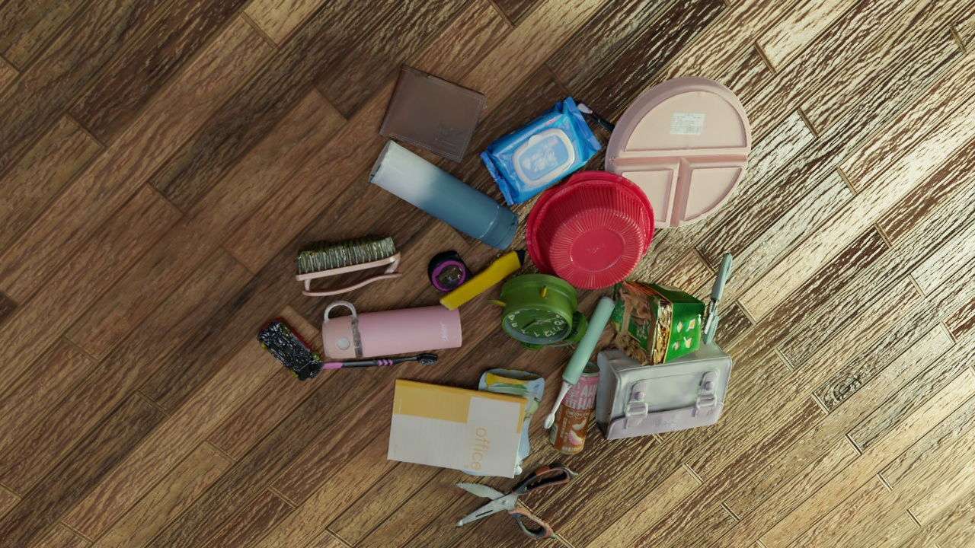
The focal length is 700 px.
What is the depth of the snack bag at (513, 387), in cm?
112.6
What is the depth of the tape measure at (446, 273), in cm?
102.2
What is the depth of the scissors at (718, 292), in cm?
106.9
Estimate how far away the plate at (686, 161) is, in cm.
101.5
